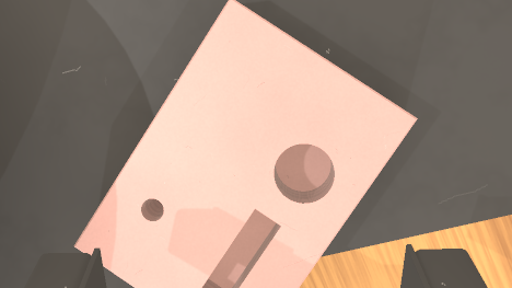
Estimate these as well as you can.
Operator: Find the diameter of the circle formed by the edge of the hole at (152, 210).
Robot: 0.7 cm
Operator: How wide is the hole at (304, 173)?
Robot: 1.8 cm
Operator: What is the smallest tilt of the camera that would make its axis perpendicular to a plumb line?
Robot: 81°
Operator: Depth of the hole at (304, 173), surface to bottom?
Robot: 1.5 cm
